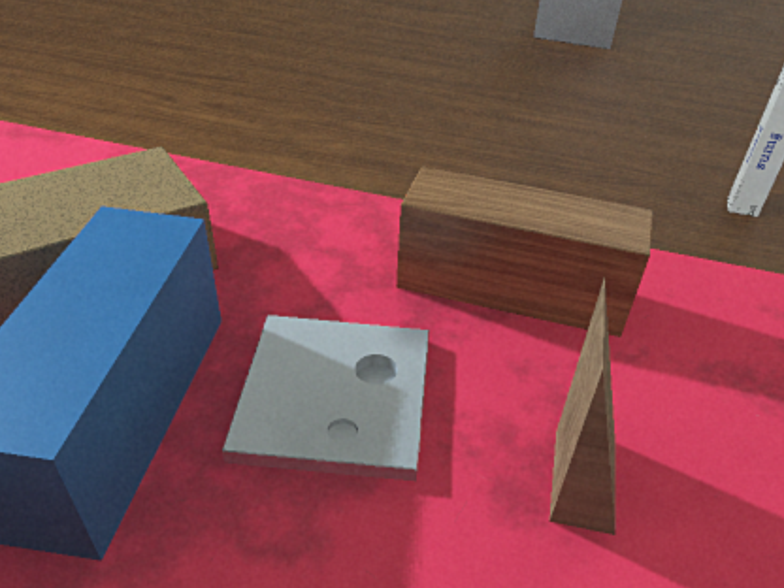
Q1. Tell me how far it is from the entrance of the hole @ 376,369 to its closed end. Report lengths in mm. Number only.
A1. 7

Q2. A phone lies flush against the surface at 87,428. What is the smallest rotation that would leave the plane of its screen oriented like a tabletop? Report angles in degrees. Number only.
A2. 90

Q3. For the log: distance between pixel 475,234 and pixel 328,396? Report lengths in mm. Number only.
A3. 109

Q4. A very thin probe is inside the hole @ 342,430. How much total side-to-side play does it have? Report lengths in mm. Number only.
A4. 13

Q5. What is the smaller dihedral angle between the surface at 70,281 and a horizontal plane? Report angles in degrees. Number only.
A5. 0

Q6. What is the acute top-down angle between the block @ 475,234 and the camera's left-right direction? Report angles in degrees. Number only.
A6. 17

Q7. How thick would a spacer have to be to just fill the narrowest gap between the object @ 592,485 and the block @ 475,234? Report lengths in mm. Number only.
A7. 72

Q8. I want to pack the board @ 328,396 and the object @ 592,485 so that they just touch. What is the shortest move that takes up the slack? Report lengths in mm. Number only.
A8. 56

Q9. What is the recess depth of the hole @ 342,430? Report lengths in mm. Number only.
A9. 3

